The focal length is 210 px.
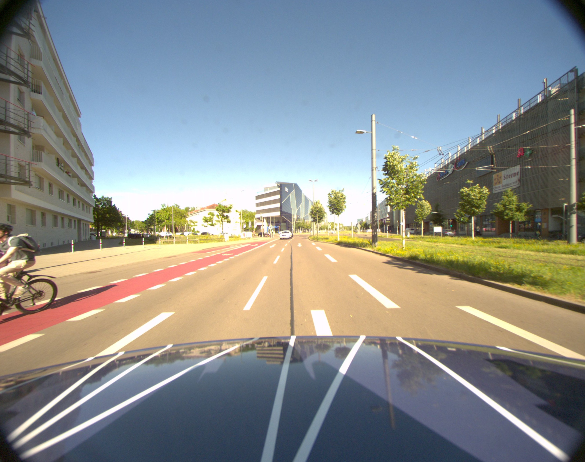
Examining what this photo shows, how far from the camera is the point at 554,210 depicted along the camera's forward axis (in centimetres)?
3245

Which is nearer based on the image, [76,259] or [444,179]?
[76,259]

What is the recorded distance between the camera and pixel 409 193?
1156cm

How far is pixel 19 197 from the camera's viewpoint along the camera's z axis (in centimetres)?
1421

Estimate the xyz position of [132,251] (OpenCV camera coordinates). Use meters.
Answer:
(-13.97, 1.56, 17.78)

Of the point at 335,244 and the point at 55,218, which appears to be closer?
the point at 335,244

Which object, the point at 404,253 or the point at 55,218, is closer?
the point at 404,253

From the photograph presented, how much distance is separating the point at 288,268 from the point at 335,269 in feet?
6.85

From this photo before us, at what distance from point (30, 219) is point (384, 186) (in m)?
28.7

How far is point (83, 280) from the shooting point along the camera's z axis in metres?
8.13

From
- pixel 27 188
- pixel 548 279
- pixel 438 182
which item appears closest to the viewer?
pixel 548 279

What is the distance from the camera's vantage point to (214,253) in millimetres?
17083

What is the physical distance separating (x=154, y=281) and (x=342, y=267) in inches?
294

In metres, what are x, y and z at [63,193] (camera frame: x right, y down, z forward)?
(-27.43, -4.75, 24.45)

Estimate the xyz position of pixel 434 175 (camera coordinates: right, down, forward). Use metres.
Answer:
(54.09, -22.01, 78.87)

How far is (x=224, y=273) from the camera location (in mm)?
8429

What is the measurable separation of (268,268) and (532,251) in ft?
57.6

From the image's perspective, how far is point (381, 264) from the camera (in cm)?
933

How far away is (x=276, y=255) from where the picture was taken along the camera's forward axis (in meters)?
13.9

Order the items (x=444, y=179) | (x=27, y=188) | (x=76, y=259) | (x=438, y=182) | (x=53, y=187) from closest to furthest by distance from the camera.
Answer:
(x=76, y=259) → (x=27, y=188) → (x=53, y=187) → (x=444, y=179) → (x=438, y=182)

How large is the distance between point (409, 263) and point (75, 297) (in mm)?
11409

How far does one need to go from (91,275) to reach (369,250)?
49.3 ft

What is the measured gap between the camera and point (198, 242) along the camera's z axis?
27077 mm
